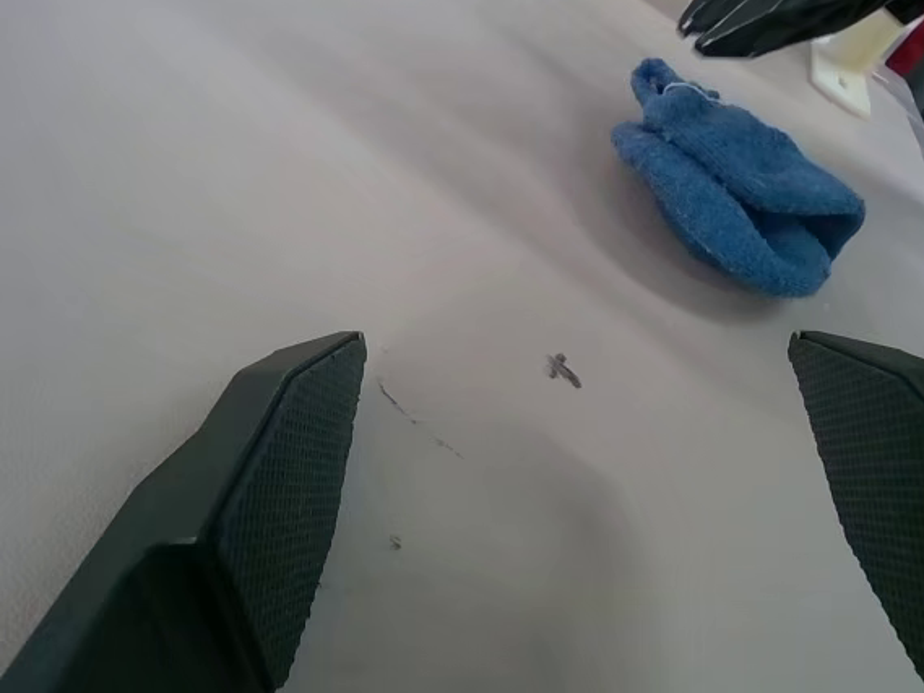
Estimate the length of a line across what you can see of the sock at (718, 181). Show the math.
Physical size ~ 7.6 cm
Edges: (627, 122), (835, 256)
Size in pixels = sqrt((835 - 627)**2 + (256 - 122)**2) = 247 px
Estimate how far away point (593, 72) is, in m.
0.25
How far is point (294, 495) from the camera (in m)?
0.07
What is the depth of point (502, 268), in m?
0.15
